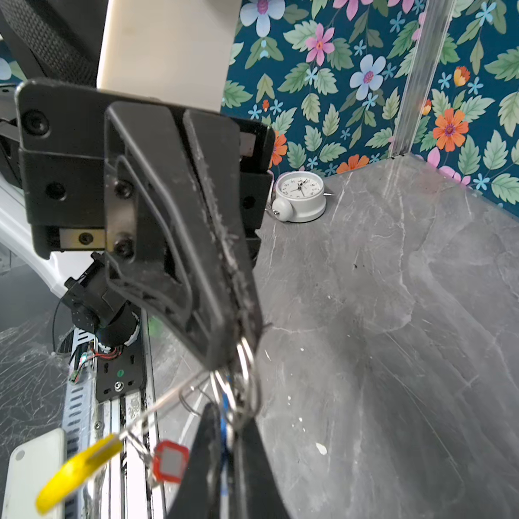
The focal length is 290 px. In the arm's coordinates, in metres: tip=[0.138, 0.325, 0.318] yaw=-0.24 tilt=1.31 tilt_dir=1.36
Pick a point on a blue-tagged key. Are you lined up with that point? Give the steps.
Blue-tagged key: at (223, 422)
Going straight down, the gripper lands at: (221, 416)
Gap right in the picture: about 0.003 m
Gap up in the picture: about -0.009 m
Picture right, in the arm's axes = (cos(yaw), sin(yaw)) = (cos(-0.24), sin(-0.24)) = (0.971, -0.238)
Picture up, in the arm's axes = (-sin(yaw), cos(yaw)) = (0.238, 0.971)
Move = gap right * picture right + gap up * picture up = 0.003 * (0.971, -0.238) + (-0.009) * (0.238, 0.971) = (0.001, -0.009) m
Goal = tip + move = (0.138, 0.325) + (0.001, -0.009) = (0.139, 0.316) m
Length of the move = sqrt(0.001^2 + (-0.009)^2) = 0.009 m
Lined up (within 0.02 m)? 0.009 < 0.02, so yes
